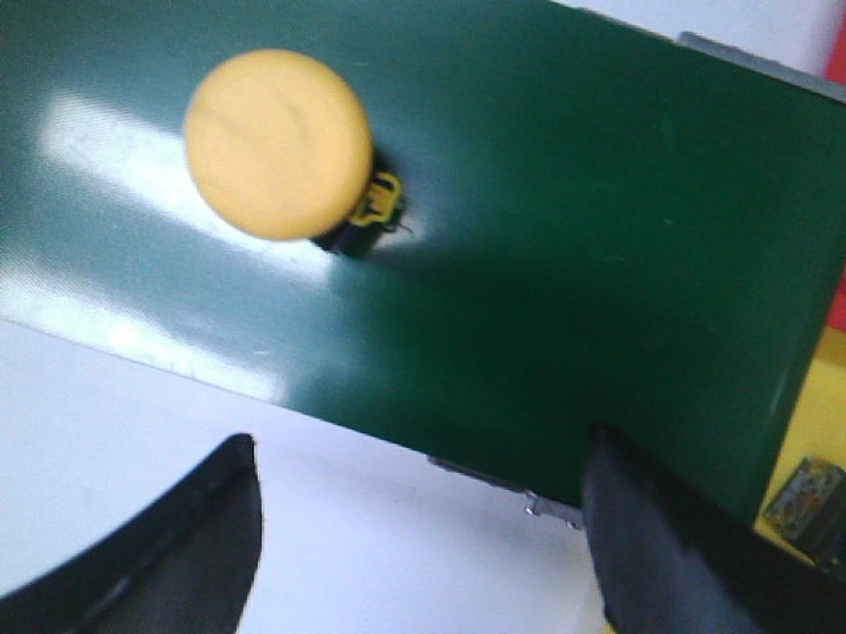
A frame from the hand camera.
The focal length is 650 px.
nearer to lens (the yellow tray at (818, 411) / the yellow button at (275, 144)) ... the yellow button
